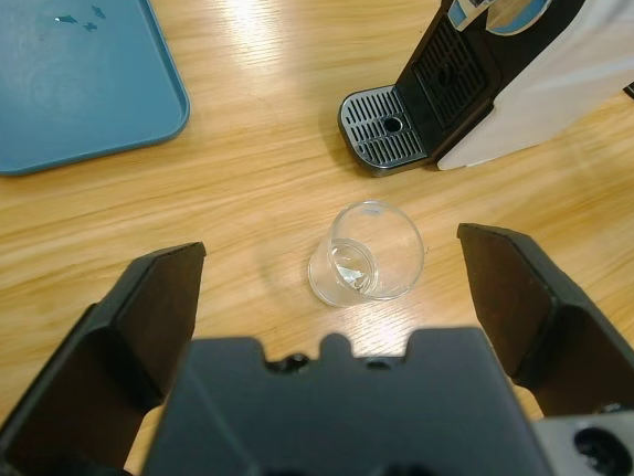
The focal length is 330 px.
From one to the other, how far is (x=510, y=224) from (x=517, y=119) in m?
0.119

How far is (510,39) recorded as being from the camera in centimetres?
22.4

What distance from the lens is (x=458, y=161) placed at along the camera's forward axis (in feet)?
1.135

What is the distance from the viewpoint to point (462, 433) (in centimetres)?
4.1

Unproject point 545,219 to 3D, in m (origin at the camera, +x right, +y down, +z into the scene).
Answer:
(0.266, -0.022, 0.379)

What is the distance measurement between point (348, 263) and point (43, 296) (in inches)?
9.36

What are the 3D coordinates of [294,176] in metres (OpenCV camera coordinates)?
(-0.021, -0.058, 0.318)

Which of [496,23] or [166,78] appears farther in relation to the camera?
[166,78]

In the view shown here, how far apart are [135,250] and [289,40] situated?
0.871ft

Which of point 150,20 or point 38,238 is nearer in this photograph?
point 38,238

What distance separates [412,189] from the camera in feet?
1.135

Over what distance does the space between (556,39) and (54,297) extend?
0.375 metres

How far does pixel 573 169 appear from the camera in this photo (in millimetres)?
415

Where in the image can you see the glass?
(366, 253)

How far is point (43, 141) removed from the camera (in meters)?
0.271

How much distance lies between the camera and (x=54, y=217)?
258mm

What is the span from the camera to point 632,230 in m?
0.411

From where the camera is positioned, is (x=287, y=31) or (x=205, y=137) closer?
(x=205, y=137)
